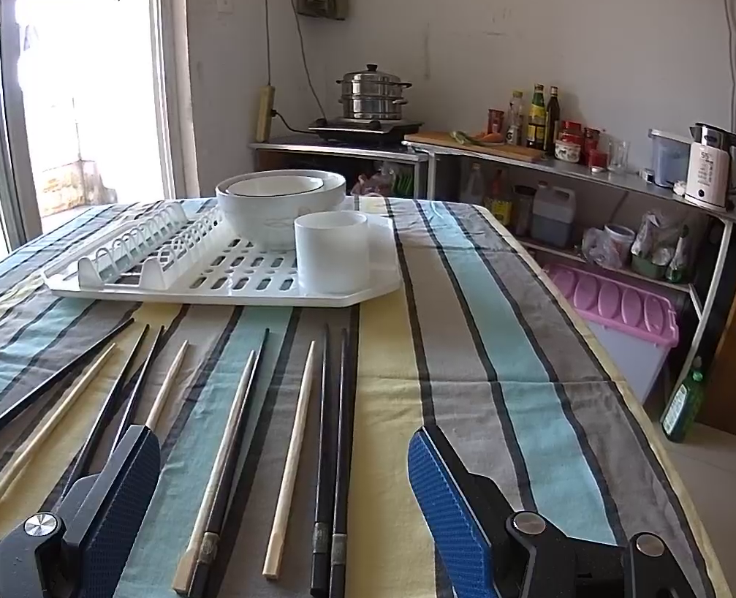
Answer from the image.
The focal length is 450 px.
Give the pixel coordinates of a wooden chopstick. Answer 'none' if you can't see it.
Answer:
(293, 451)
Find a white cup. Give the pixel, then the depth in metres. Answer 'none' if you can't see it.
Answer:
(332, 254), 0.391 m
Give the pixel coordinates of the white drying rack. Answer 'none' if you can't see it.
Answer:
(226, 275)
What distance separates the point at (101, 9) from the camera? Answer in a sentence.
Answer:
I'd say 2.393 m.
